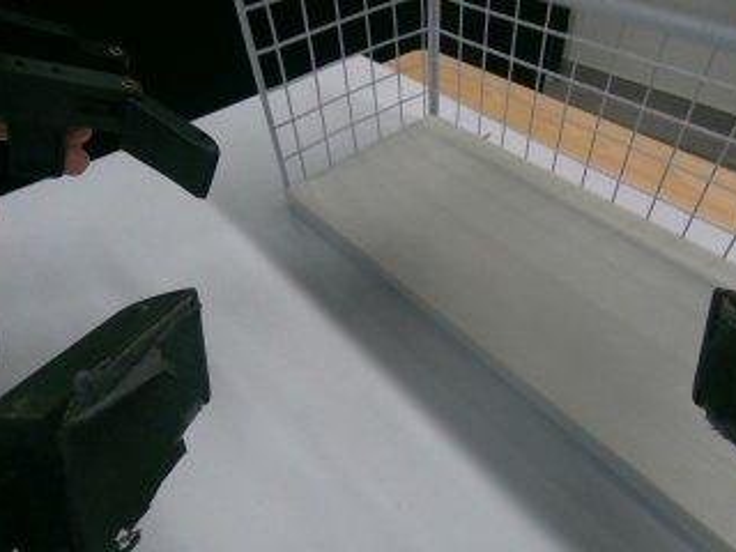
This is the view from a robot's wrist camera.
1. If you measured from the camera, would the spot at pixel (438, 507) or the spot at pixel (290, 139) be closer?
The spot at pixel (438, 507).
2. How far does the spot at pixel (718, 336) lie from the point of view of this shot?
3.1 inches.
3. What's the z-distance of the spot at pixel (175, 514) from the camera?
9.5 inches.
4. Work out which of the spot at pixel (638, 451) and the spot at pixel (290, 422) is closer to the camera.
The spot at pixel (638, 451).
